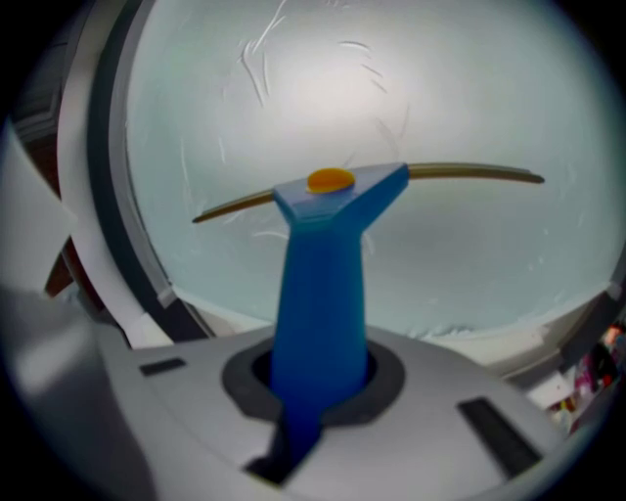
Q1. Give me the direct distance from the surface at (407, 162) to the surface at (219, 124).
A1. It's about 17.6 centimeters.

Q2. Depth reading at the surface at (220, 143)?
A2. 11.6 centimeters or so.

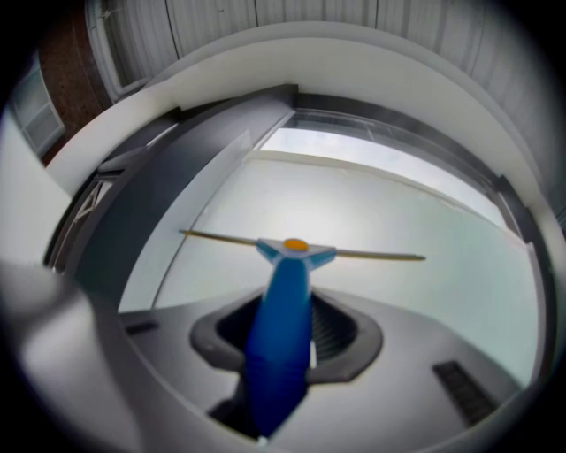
Q3. Give me the direct distance from the surface at (391, 127) to the surface at (317, 227).
A3. It's about 72.2 centimeters.

Q4. Depth reading at the squeegee at (286, 284)?
A4. 9.2 centimeters or so.

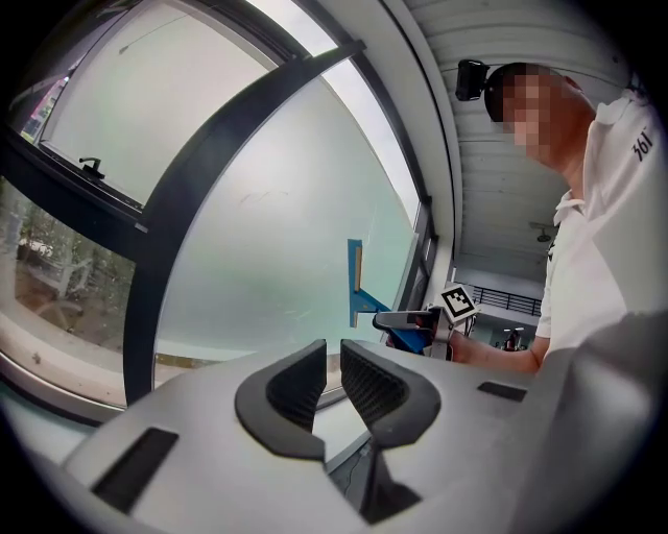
Q5. Give me the direct distance from the squeegee at (357, 287) to the surface at (399, 287).
A5. It's about 140.0 centimeters.

Q6. Depth reading at the surface at (295, 243)?
A6. 60.1 centimeters or so.

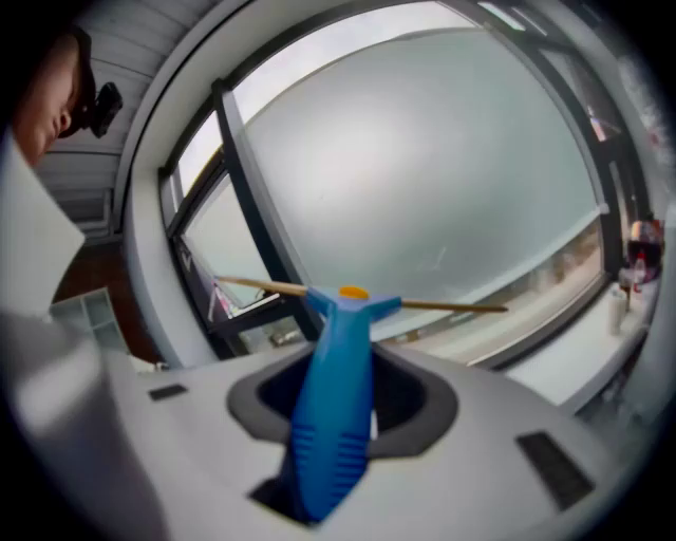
Q7. Give me the direct distance from the surface at (383, 134) to the surface at (305, 250).
A7. It's about 56.7 centimeters.

Q8. Depth reading at the surface at (305, 250)?
A8. 67.4 centimeters or so.

